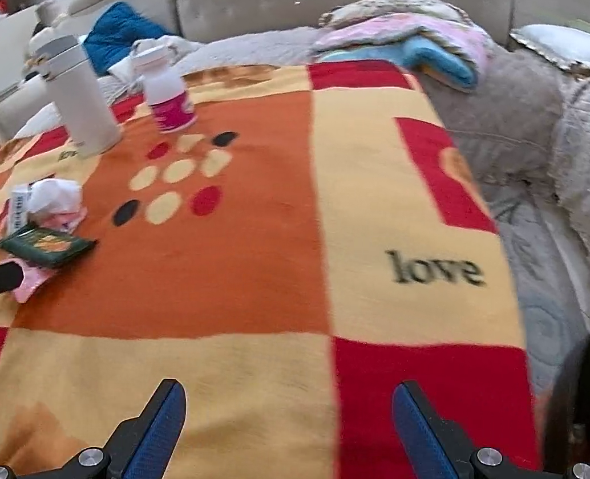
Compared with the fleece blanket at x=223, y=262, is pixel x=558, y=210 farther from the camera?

Yes

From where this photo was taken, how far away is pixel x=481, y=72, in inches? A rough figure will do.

Pixel x=481, y=72 sits about 30 inches away.

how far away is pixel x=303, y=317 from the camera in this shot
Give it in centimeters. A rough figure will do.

It's 17 centimeters away.

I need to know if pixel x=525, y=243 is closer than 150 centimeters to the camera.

Yes

